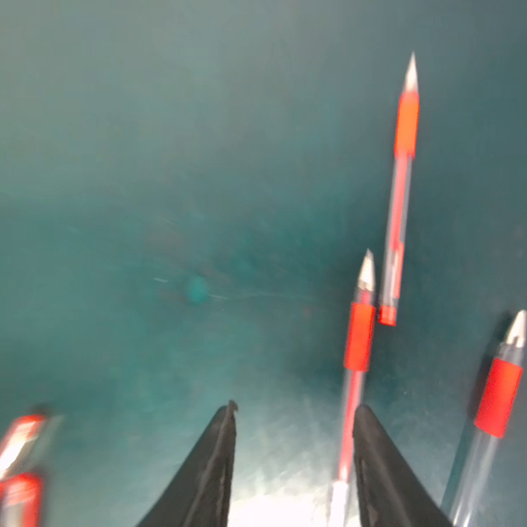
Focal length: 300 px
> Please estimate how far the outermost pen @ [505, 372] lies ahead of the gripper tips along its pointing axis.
37 mm.
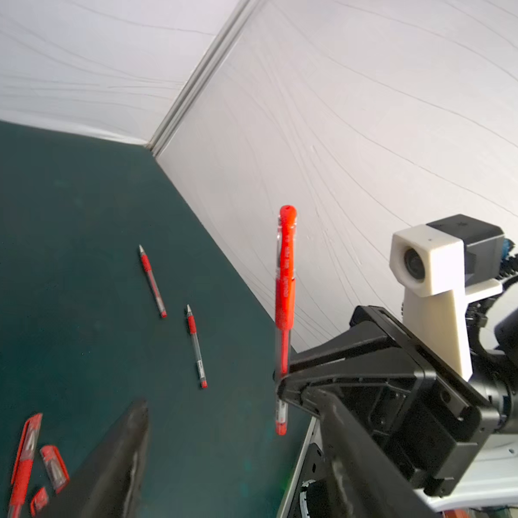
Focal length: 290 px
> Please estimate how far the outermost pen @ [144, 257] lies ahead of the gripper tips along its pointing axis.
381 mm.
